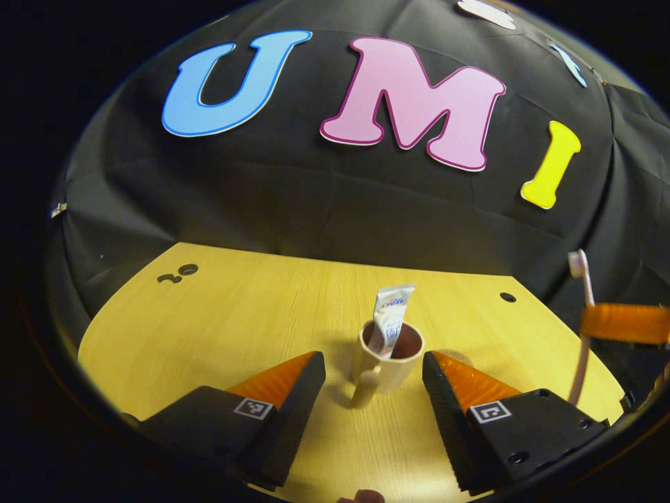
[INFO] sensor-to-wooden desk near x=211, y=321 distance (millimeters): 324
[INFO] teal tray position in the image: not in the image
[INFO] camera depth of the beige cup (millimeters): 194
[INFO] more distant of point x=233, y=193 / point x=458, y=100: point x=233, y=193
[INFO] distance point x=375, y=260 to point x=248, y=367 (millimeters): 407
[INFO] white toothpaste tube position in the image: x=393, y=314
